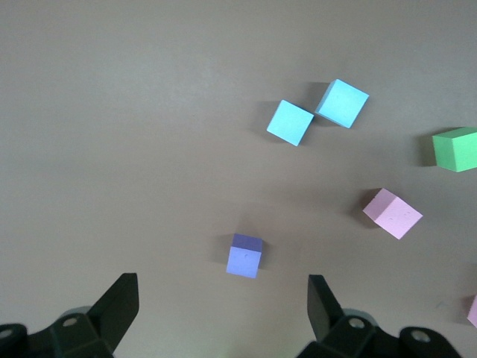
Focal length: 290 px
A tight bounding box around the light blue cube near (340, 106) must grow to also include the purple cube near (246, 250). Which side edge has to be pushed outward, the left or right one? Left
Scanning the photo from the right edge inward, does the pink block near (388, 210) show up earlier than the purple cube near (246, 250)? Yes
To centre the pink block near (388, 210) in a zoomed-in view, which direction should the view window pan, left or right? Right
If a tool sits on the right side of the light blue cube near (340, 106) in the camera's view and pushes it sideways, will the light blue cube near (340, 106) move away from the gripper? No
